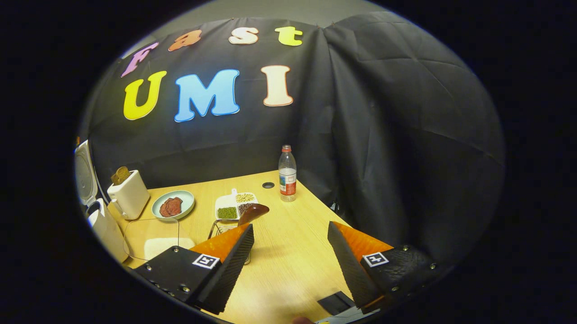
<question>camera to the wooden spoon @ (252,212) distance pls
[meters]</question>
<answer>around 0.217 meters</answer>
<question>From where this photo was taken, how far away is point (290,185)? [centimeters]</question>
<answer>around 48.4 centimeters</answer>
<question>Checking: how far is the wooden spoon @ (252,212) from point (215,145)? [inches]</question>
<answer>around 22.5 inches</answer>
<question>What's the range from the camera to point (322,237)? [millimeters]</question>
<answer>around 332 millimeters</answer>
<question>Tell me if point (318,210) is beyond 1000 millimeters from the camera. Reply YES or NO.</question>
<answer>NO</answer>
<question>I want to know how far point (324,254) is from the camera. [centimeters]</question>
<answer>around 27.6 centimeters</answer>
